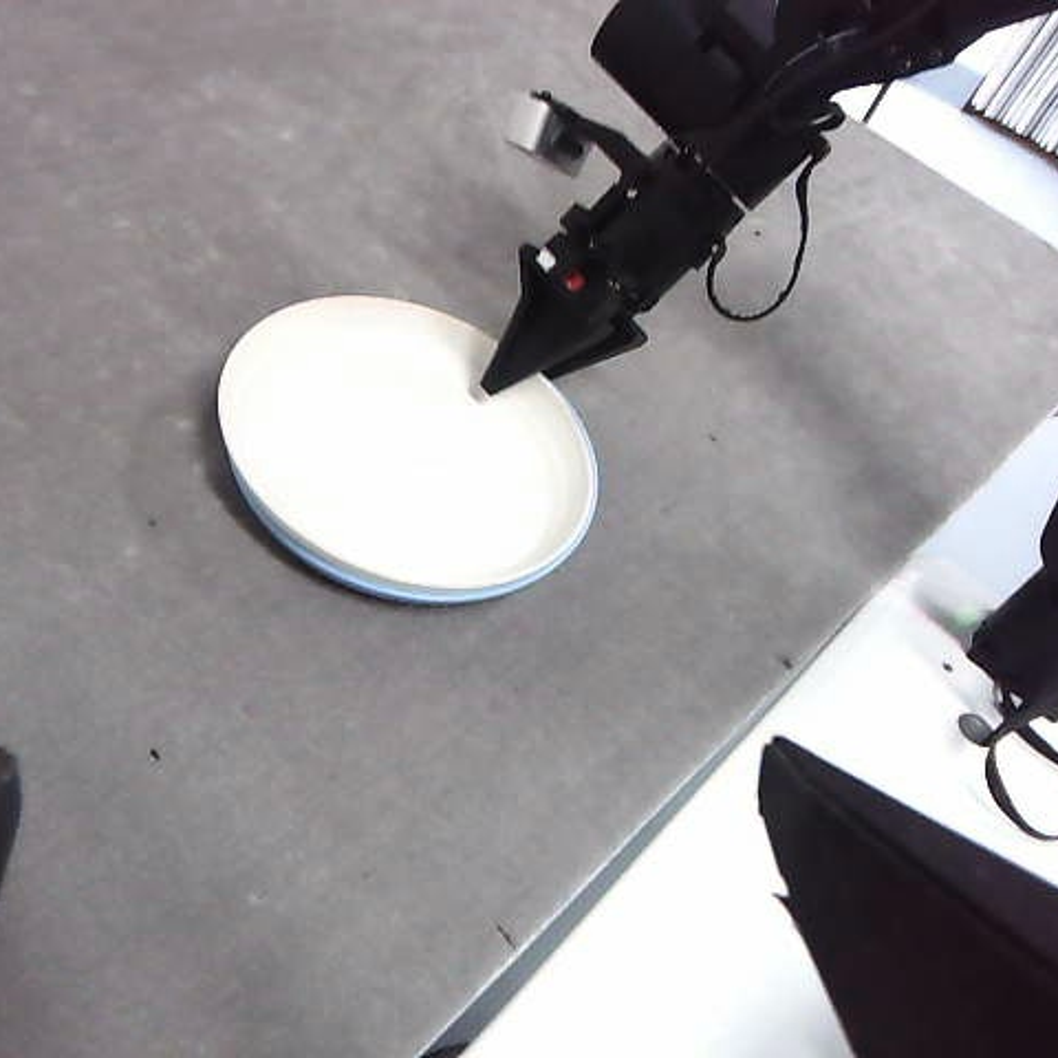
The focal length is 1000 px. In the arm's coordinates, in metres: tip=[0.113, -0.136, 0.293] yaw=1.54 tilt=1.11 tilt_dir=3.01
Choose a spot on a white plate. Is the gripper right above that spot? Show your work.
White plate: pixel (389, 441)
Spot straight below the gripper: below the image
Offset right in the image ≈ 0.045 m
Offset up in the image ≈ 0.340 m
Image right, in the arm's axes = (cos(yaw), sin(yaw)) = (cos(1.54), sin(1.54)) = (0.031, 1.000)
Image up, in the arm's axes = (-sin(yaw), cos(yaw)) = (-1.000, 0.031)
Move = offset right × image right + offset up × image up = 0.045 × (0.031, 1.000) + 0.340 × (-1.000, 0.031) = (-0.339, 0.056) m
New position = tip + move = (0.113, -0.136) + (-0.339, 0.056) = (-0.226, -0.080) m
Distance to move = √((-0.339)² + 0.056²) = 0.344 m
Lined up (within 0.02 m)? 0.344 ≥ 0.02, so no
